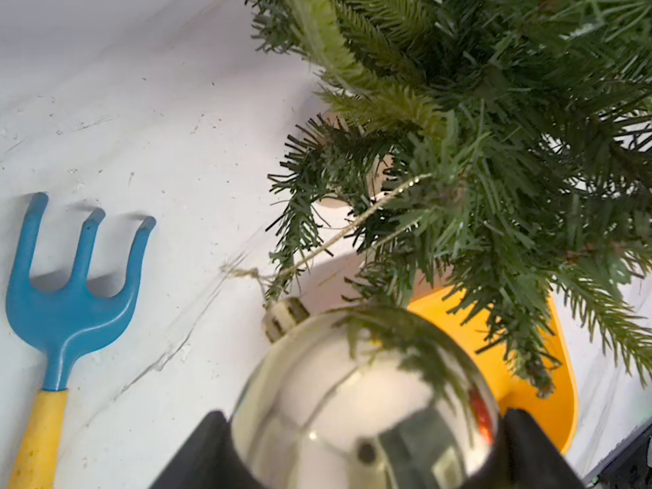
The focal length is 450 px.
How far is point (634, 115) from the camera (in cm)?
18.7
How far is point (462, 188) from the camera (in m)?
0.136
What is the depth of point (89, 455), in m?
0.286
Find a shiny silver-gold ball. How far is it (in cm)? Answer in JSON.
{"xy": [370, 477], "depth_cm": 6.9}
